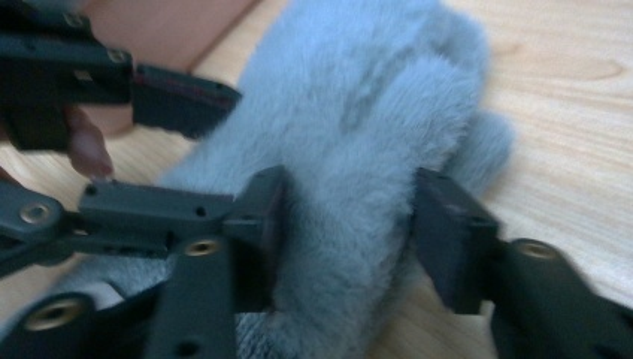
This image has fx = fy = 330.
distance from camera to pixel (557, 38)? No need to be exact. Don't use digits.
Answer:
sixteen centimetres
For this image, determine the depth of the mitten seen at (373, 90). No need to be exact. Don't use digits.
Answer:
ten centimetres
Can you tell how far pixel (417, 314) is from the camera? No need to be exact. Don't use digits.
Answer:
twelve centimetres
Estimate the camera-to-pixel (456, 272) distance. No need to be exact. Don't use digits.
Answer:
seven centimetres
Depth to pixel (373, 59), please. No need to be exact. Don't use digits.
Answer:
ten centimetres
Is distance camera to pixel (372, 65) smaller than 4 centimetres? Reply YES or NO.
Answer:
NO
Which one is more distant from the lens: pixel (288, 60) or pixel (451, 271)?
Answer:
pixel (288, 60)
